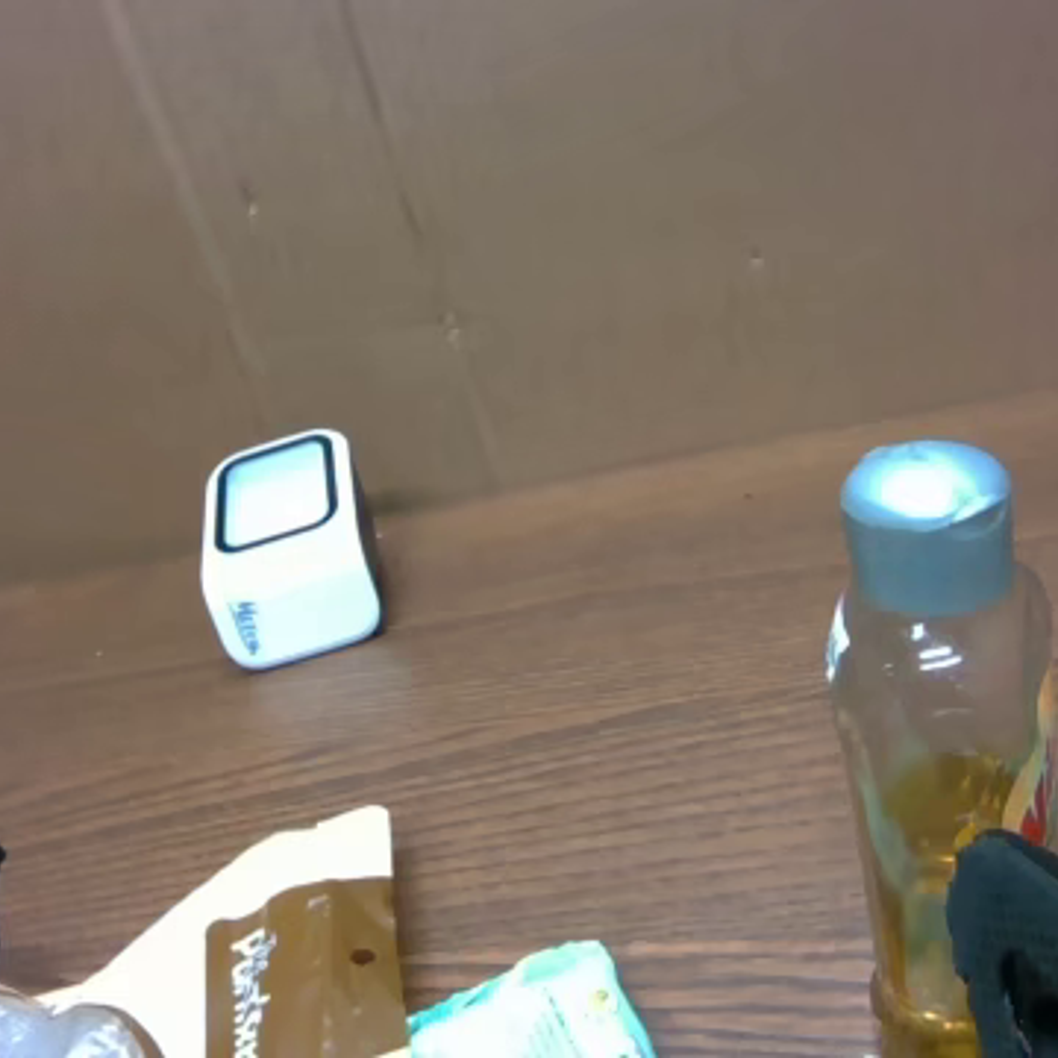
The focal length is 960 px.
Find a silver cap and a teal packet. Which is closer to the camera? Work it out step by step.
Silver cap: pixel (927, 501), depth ≈ 17.8 cm
Teal packet: pixel (548, 1012), depth ≈ 26.0 cm
Compare the depths: 17.8 < 26.0
Closer: silver cap
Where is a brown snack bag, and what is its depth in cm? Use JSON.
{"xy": [260, 974], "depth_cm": 28.8}
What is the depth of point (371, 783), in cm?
41.1
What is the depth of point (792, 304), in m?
0.563
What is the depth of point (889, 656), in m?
0.189
